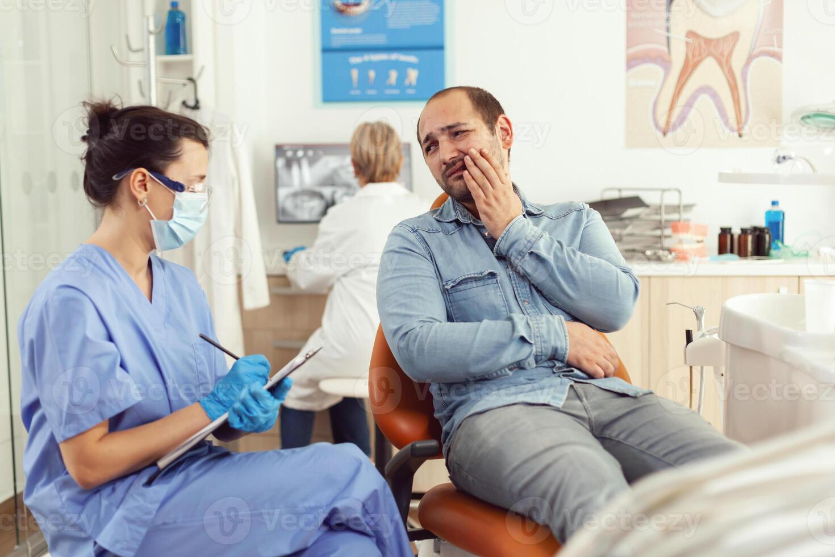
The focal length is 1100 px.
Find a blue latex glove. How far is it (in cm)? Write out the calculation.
Pixel: (236, 384)
Endpoints: (205, 412), (266, 357)
Apparent size = √((266 − 205)² + (412 − 357)²) = 82 px
Actual size ≈ 12.2 cm
Distance from the camera = focal length × actual size ÷ apparent size = 1100 × 12.2 ÷ 82 = 163.7 cm
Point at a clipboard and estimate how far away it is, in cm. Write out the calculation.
Pixel: (225, 415)
Endpoints: (145, 483), (320, 346)
Apparent size = √((320 − 145)² + (483 − 346)²) = 222 px
Actual size ≈ 31.4 cm
Distance from the camera = focal length × actual size ÷ apparent size = 1100 × 31.4 ÷ 222 = 155.6 cm
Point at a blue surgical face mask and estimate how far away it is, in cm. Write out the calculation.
Pixel: (180, 220)
Endpoints: (156, 248), (207, 193)
Apparent size = √((207 − 156)² + (248 − 193)²) = 75 px
Actual size ≈ 11.9 cm
Distance from the camera = focal length × actual size ÷ apparent size = 1100 × 11.9 ÷ 75 = 174.5 cm
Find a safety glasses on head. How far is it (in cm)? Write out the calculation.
Pixel: (174, 183)
Endpoints: (115, 174), (211, 194)
Apparent size = √((211 − 115)² + (194 − 174)²) = 98 px
Actual size ≈ 15.4 cm
Distance from the camera = focal length × actual size ÷ apparent size = 1100 × 15.4 ÷ 98 = 172.9 cm
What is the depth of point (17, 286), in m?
2.347
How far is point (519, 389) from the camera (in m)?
1.705
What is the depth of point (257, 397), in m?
1.629
